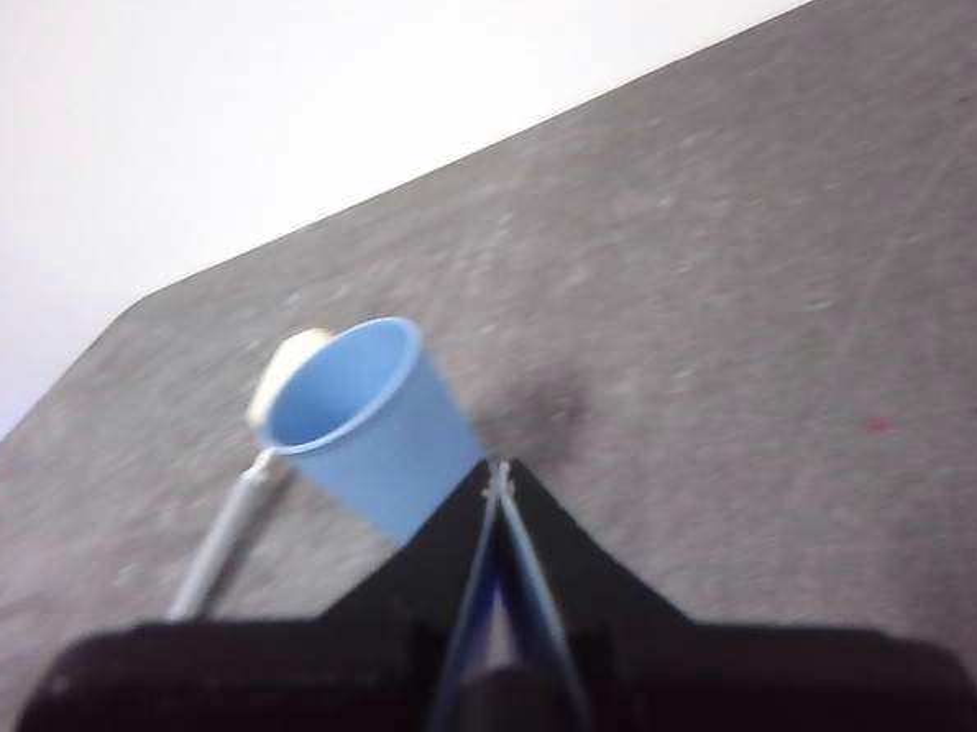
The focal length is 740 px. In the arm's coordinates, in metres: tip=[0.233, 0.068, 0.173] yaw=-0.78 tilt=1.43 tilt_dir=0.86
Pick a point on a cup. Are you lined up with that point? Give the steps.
Cup: at (363, 419)
Going straight down, the gripper lands: below the image
Offset right in the image ≈ -0.086 m
Offset up in the image ≈ 0.133 m
Image right, in the arm's axes = (cos(yaw), sin(yaw)) = (cos(-0.78), sin(-0.78)) = (0.711, -0.703)
Image up, in the arm's axes = (-sin(yaw), cos(yaw)) = (0.703, 0.711)
Move = offset right · image right + offset up · image up = -0.086 · (0.711, -0.703) + 0.133 · (0.703, 0.711) = (0.032, 0.155) m
Target = tip + move = (0.233, 0.068) + (0.032, 0.155) = (0.265, 0.223) m
Distance to move = √(0.032² + 0.155²) = 0.158 m
Lined up (within 0.02 m)? 0.158 ≥ 0.02, so no
